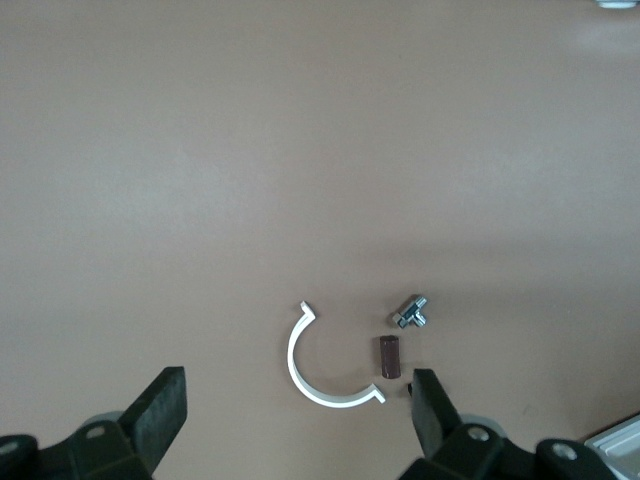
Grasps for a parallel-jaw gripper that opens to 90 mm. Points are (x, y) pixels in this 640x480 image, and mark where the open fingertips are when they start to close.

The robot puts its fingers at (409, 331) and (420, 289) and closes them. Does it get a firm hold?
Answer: Yes

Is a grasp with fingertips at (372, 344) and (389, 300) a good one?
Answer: No

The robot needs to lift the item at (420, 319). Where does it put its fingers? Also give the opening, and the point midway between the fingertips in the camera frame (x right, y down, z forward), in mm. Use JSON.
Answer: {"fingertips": [[401, 299], [423, 327]], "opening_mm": 58, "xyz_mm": [141, 110, 611]}

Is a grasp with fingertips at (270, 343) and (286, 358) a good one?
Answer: No

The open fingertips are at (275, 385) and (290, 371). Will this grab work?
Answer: No

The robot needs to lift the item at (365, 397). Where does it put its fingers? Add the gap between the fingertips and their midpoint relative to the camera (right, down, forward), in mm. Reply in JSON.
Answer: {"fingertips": [[295, 389], [311, 376]], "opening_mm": 32, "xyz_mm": [-31, 218, 609]}

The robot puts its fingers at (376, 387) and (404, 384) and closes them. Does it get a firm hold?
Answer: No

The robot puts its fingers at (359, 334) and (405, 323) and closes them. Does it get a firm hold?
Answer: No

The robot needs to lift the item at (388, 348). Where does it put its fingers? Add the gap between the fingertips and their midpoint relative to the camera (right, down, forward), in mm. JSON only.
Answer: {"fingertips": [[374, 356], [403, 353]], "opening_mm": 46, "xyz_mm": [104, 176, 613]}

